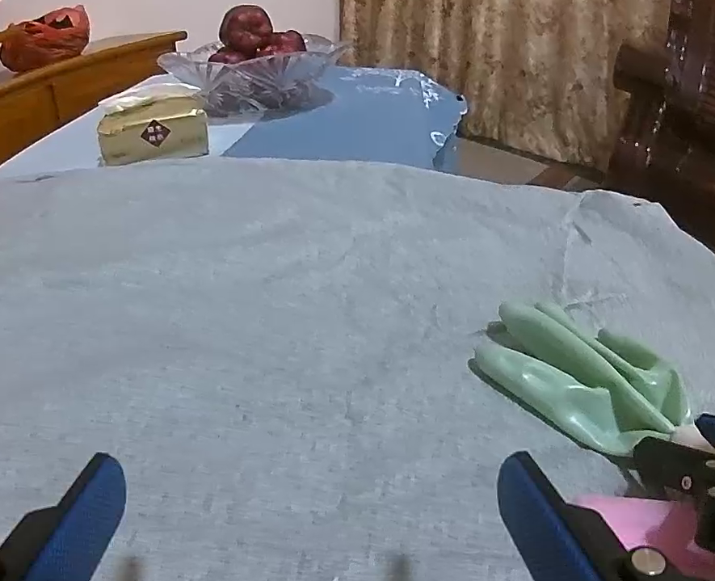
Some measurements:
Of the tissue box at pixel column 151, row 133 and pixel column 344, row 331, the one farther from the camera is the tissue box at pixel column 151, row 133.
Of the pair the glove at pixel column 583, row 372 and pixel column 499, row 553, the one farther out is the glove at pixel column 583, row 372.
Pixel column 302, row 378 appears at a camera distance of 24 cm.
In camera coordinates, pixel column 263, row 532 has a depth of 17 cm.
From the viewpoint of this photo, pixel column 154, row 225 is 36 cm away.
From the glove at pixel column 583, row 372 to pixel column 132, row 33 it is 181 cm.
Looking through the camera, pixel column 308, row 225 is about 36 cm away.
